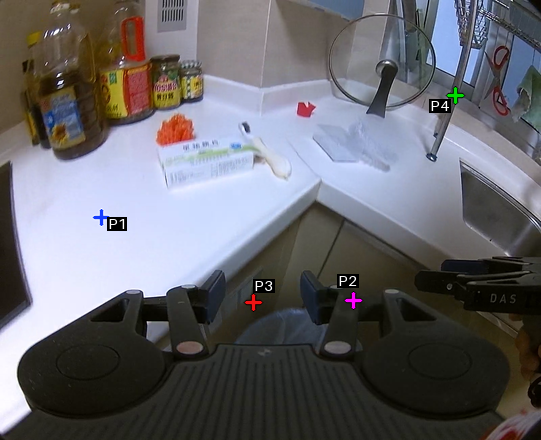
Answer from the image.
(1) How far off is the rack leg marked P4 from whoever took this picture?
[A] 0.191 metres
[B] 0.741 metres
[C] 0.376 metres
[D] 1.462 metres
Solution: [C] 0.376 metres
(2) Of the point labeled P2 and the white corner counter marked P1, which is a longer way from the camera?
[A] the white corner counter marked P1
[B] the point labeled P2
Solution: [A] the white corner counter marked P1
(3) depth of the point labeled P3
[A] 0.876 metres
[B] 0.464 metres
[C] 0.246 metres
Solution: [B] 0.464 metres
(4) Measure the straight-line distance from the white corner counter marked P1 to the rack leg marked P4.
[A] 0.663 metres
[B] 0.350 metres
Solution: [A] 0.663 metres
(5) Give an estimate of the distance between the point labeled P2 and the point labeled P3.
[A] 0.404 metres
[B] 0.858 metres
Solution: [A] 0.404 metres
